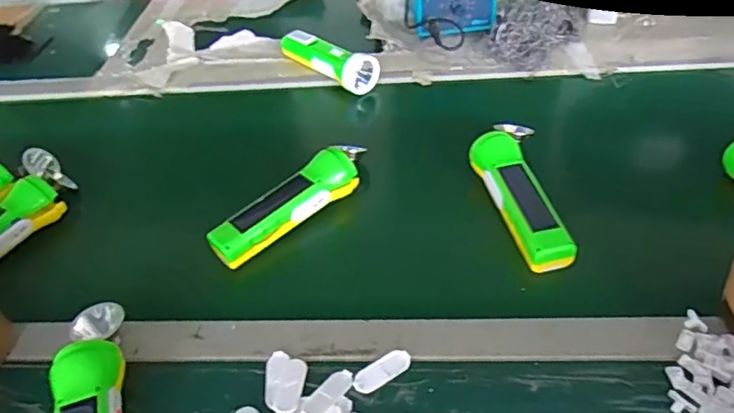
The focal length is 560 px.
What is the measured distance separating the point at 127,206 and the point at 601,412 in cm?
58.1

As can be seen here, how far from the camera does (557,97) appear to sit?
1028 mm

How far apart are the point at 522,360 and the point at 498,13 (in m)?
0.558

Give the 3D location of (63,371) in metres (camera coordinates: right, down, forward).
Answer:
(-0.236, 0.128, 0.435)

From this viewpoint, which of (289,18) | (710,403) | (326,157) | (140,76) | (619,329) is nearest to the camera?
(710,403)

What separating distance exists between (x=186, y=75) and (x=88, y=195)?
257mm

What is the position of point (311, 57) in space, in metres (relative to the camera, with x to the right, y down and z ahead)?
(-0.079, -0.215, 0.805)

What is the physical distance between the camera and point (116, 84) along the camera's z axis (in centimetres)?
86.5

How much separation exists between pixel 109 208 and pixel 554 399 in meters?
0.556

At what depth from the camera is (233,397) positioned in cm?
46.1

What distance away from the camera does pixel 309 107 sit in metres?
0.799

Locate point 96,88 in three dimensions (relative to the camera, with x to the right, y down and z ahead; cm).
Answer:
(-42.2, -18.4, 87.2)

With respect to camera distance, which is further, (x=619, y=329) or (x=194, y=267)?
(x=194, y=267)

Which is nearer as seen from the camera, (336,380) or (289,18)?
(336,380)

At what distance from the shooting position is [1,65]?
3.117 ft

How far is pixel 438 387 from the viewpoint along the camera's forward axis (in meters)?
0.446

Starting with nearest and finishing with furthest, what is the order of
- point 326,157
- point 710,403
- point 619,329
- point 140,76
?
point 710,403, point 619,329, point 326,157, point 140,76

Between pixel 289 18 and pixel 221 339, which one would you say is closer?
pixel 221 339

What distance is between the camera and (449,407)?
0.436 metres

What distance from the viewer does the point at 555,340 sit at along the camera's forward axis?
46.9cm

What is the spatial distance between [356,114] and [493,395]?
45.6 centimetres

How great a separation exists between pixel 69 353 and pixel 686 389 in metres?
0.478

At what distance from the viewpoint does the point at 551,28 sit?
816 millimetres
